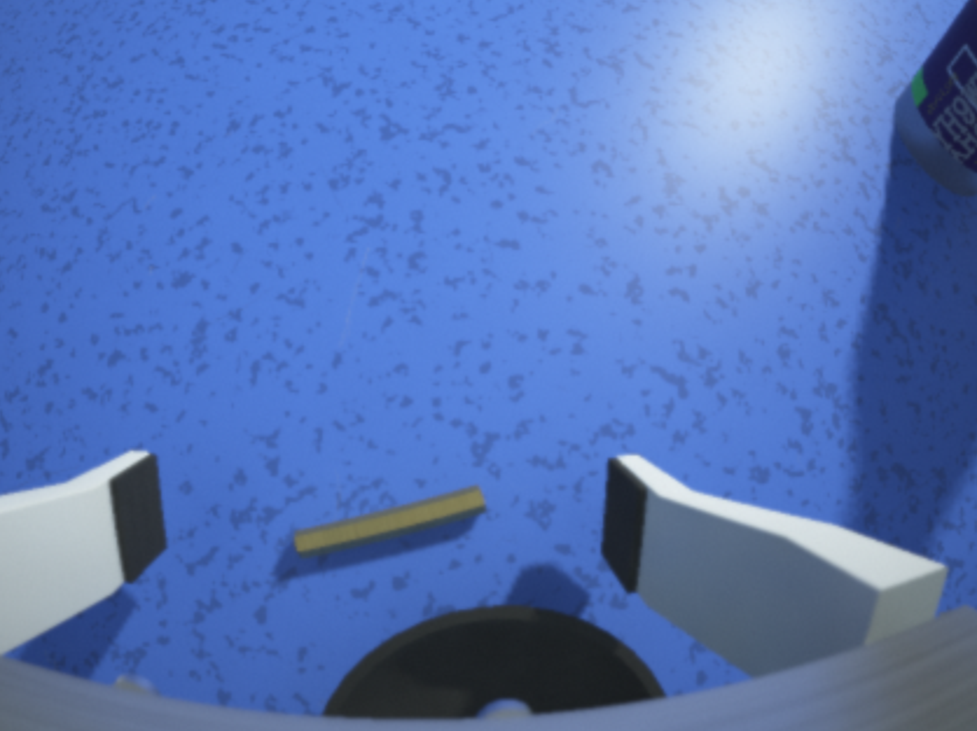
Homework: in the wrist camera image, how far above or below the gripper axis is the driver bit at <389, 521>?
Down by 0.5 cm.

Homework: in the wrist camera image, how far above or below the gripper axis is the point at <627, 225>?
Up by 6.6 cm.

Homework: in the wrist camera image, how far above or below the gripper axis is the point at <87, 419>?
Up by 1.1 cm.

Homework: in the wrist camera image, how far above or below the gripper axis is the point at <361, 71>?
Up by 12.2 cm.

how much further forward from the jaw tips to the point at <87, 419>
About 2.6 cm.

How far ahead along the tool axis is the driver bit at <389, 521> from the TCP?
About 0.8 cm.

